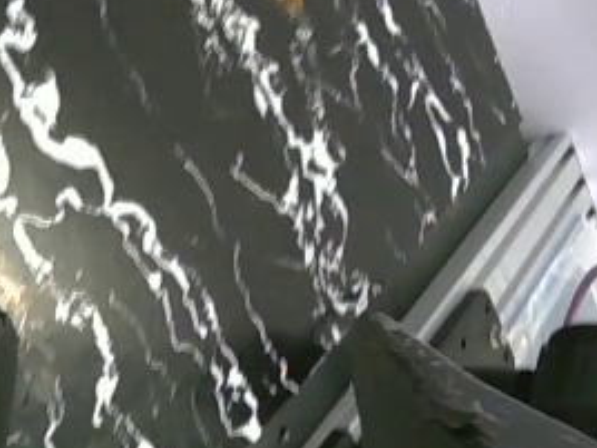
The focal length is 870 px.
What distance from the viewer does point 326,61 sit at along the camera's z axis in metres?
0.523

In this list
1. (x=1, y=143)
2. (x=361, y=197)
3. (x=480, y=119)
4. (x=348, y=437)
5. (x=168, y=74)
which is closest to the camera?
(x=1, y=143)

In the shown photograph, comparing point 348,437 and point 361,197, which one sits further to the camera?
point 361,197

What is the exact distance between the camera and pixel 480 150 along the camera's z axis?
64.8cm

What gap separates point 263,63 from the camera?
48.1 centimetres

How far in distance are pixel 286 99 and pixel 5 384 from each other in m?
0.370

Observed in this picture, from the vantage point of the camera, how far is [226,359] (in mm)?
434

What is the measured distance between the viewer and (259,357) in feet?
1.483

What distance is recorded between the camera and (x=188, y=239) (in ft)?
1.387

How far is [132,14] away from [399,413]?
1.080ft

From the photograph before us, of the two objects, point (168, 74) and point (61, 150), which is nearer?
point (61, 150)

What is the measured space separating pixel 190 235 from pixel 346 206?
127 millimetres

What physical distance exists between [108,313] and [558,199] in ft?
1.526

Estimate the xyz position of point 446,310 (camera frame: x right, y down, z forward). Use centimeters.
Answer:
(9.6, 5.7, 58.8)

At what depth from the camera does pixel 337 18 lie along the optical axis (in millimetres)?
536

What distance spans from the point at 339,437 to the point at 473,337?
14.4 centimetres

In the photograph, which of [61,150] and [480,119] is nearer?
[61,150]

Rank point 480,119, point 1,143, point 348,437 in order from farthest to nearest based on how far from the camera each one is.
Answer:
1. point 480,119
2. point 348,437
3. point 1,143

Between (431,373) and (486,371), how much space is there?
435mm

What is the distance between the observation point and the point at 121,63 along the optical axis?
40.4 cm

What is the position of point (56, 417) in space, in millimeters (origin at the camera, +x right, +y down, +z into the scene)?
(-102, 81, 356)

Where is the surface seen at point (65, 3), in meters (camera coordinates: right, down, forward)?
(-0.105, -0.100, 0.382)

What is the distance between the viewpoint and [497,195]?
0.669 metres
